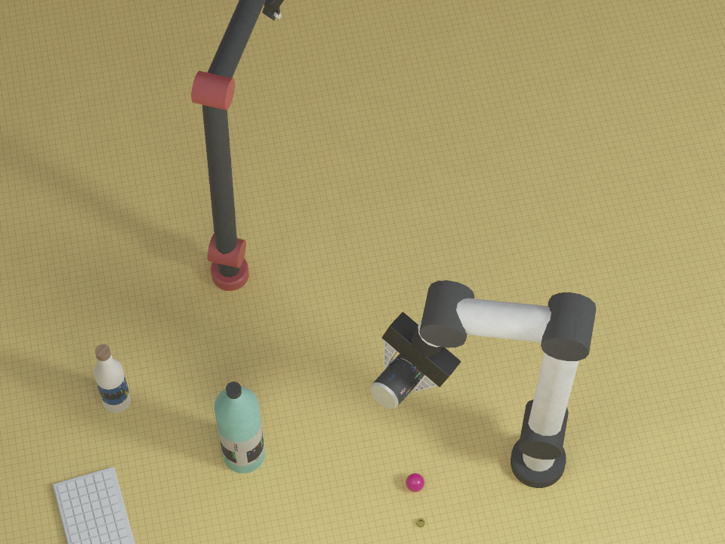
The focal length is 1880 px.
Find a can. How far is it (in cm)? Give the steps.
Location: (396, 382)
Endpoints: (378, 402), (411, 364)
Size in pixels = sqrt((411 - 378)^2 + (402 - 364)^2) = 50 px
Physical size: about 9.8 cm
Depth = focal length * physical size / size in pixels = 1880 * 9.8 / 50 = 368.5 cm
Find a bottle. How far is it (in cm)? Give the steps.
Location: (239, 428)
Endpoints: (218, 430), (261, 423)
Size in pixels = sqrt((261 - 218)^2 + (430 - 423)^2) = 44 px
Physical size: about 8.5 cm
Depth = focal length * physical size / size in pixels = 1880 * 8.5 / 44 = 363.2 cm
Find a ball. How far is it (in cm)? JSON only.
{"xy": [414, 482], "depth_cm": 382.4}
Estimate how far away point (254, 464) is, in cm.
385.5
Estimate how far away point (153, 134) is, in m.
4.294
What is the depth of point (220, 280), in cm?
406.3
